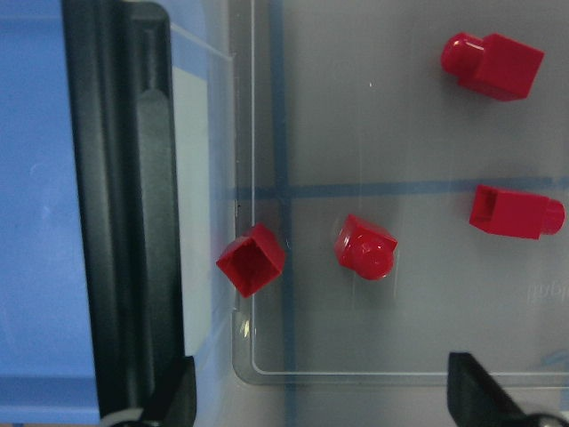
Q: From the wrist cam's point of view, where is the red block located at x=494, y=66 relative to the gripper's aim, horizontally and vertically?
A: Right: 12.0 cm, up: 14.0 cm.
Q: How far is it, along the gripper's heading, from the fingertips to the red block located at x=494, y=66?
A: 12.2 cm.
